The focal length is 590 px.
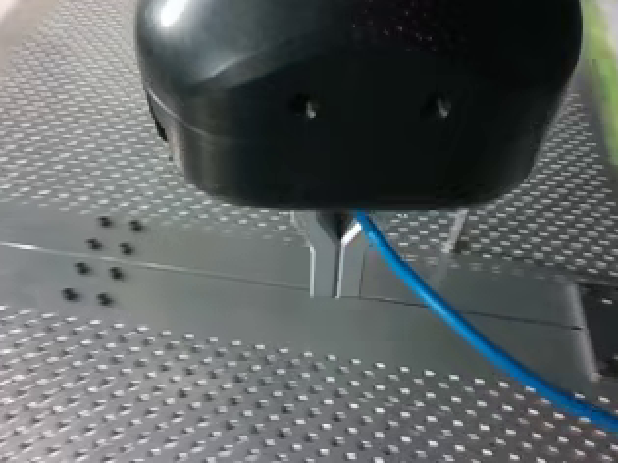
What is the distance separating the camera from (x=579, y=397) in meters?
0.474

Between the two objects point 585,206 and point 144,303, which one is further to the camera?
point 585,206

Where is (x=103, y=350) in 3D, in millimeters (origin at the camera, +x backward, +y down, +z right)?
(-475, 96, -166)

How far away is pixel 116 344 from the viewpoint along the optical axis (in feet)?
1.575

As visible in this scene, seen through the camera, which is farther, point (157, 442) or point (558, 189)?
point (558, 189)

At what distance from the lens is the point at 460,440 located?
1.467ft

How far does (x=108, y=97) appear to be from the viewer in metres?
0.708

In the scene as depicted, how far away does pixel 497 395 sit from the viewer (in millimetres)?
478

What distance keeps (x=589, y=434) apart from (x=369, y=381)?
170mm

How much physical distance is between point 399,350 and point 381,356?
0.017 metres

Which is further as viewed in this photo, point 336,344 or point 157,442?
point 336,344

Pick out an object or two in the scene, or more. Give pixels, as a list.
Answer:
- blue cable (481, 344)

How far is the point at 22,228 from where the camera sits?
1.827 feet

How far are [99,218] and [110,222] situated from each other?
0.040ft

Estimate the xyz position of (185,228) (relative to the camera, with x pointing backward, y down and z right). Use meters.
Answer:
(-0.574, -0.003, -0.120)

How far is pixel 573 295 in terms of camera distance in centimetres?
55.5

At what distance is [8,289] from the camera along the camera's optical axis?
0.508 meters

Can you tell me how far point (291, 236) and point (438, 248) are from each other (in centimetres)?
14.4
